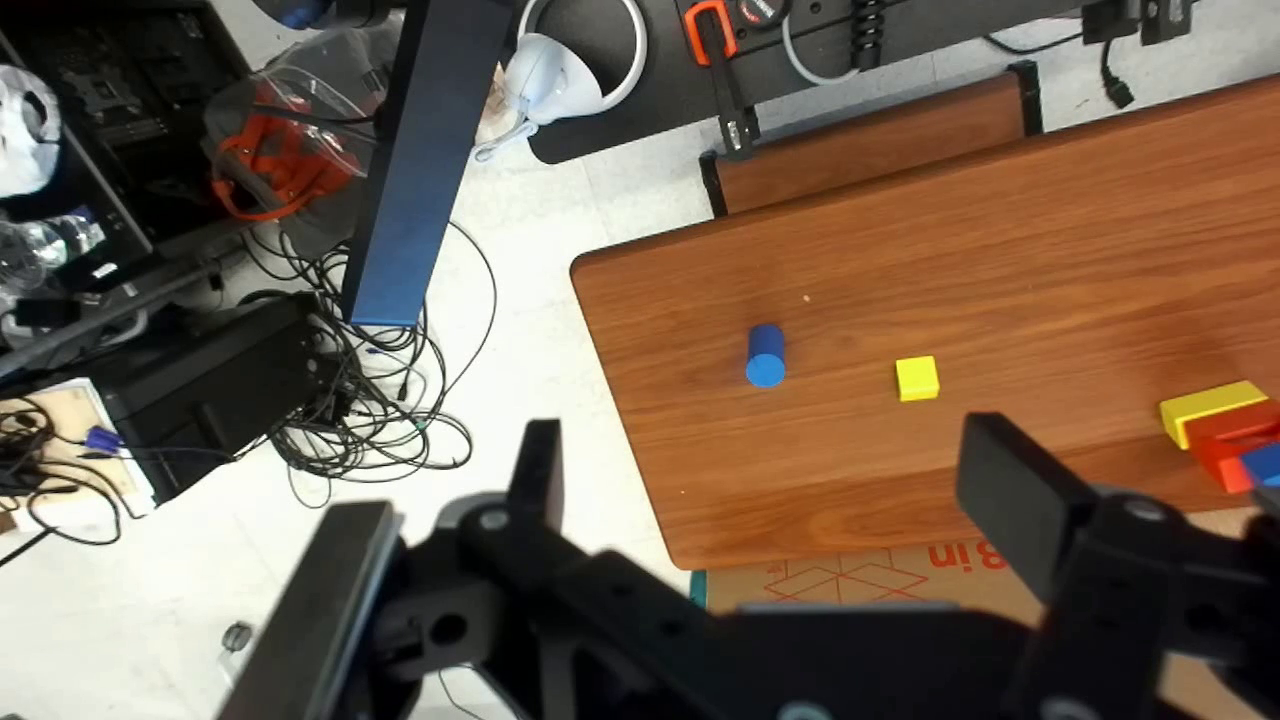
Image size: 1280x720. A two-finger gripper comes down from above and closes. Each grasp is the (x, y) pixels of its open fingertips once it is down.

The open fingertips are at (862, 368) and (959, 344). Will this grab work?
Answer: No

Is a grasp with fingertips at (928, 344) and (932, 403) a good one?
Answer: Yes

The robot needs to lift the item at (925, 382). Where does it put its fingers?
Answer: [[882, 378], [946, 373]]

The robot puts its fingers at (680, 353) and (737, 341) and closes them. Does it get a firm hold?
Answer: No

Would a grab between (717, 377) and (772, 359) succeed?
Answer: No

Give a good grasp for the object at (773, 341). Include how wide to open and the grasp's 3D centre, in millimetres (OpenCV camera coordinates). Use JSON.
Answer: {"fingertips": [[736, 359], [796, 349]], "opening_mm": 50, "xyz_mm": [105, -5, 606]}

